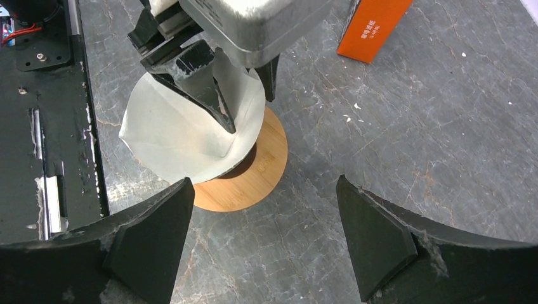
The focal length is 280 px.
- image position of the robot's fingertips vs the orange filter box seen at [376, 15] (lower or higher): lower
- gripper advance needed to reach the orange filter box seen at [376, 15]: 25 cm
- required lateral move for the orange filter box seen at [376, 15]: right
